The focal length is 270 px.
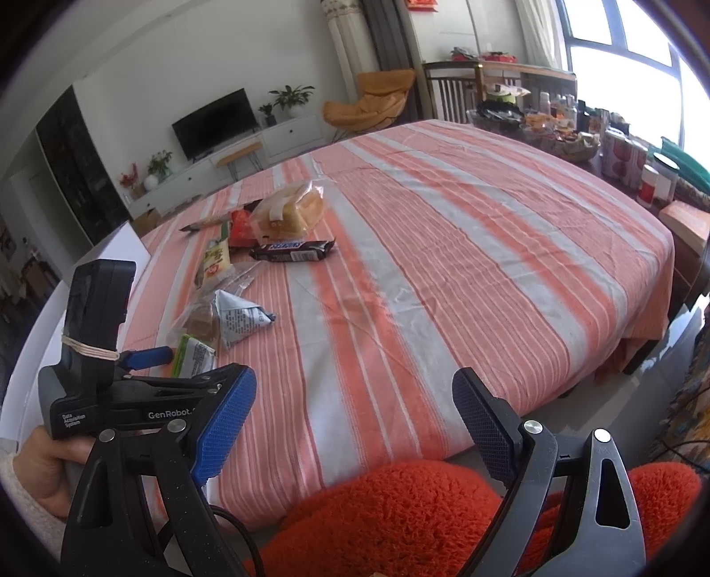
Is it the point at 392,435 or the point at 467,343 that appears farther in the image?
the point at 467,343

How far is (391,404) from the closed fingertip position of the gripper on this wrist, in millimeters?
56

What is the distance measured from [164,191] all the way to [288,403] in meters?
3.12

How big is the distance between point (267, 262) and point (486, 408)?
0.29m

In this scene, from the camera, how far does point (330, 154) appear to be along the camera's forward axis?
1.925 ft

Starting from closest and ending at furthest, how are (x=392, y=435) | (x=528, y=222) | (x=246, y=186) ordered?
1. (x=392, y=435)
2. (x=528, y=222)
3. (x=246, y=186)

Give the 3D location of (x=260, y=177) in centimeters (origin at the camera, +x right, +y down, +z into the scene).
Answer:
(-22.1, -28.5, 60.3)

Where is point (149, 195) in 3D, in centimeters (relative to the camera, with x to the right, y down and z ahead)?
(-219.9, -107.5, 225.3)

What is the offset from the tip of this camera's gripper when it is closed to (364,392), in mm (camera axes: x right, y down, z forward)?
(8, 30, 47)

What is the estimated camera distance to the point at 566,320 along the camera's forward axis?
0.16 m

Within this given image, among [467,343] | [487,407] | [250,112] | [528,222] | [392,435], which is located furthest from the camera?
[250,112]

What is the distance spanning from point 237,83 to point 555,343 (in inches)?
123.74

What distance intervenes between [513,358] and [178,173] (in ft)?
10.29

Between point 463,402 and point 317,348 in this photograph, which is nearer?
point 463,402

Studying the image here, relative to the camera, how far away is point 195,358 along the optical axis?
0.20 metres

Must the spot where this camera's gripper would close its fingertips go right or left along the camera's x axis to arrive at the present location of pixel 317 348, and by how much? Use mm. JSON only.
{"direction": "left", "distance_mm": 27}

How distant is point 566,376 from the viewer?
14.9 cm

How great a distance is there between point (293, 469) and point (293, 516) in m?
0.03

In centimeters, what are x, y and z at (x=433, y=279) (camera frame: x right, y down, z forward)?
(7.2, -1.2, 23.1)

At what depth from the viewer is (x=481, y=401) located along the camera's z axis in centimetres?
8.2

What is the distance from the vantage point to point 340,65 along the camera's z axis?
207.5 centimetres

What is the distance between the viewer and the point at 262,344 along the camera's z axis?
0.753ft

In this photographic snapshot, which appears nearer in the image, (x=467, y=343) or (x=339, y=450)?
(x=339, y=450)

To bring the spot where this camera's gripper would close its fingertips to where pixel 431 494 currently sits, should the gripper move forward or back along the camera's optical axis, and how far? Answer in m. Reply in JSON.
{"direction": "back", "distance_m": 0.034}

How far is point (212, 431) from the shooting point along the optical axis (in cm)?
6.8

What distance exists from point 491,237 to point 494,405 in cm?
22.0

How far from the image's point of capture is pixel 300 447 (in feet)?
0.51
